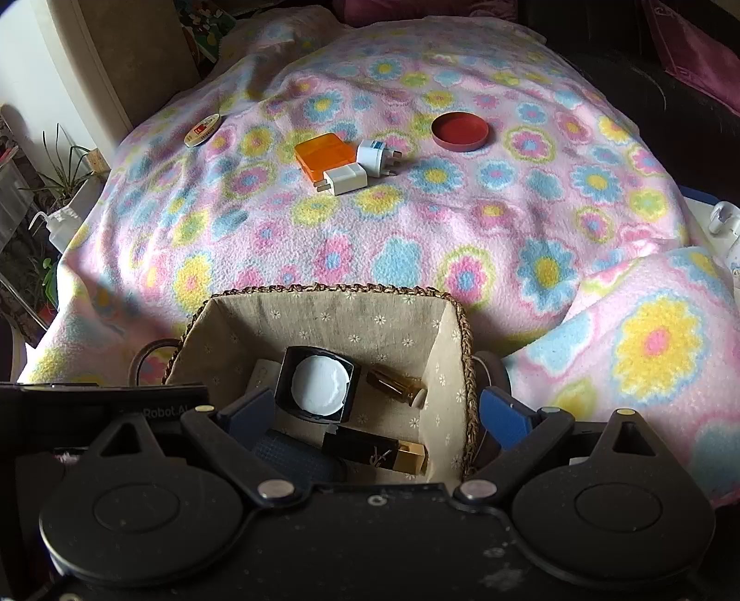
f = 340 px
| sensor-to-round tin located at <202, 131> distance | 45 centimetres |
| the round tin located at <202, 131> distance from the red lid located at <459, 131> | 40 centimetres |
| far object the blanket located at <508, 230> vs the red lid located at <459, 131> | the red lid |
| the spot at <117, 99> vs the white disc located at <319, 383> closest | the white disc located at <319, 383> |
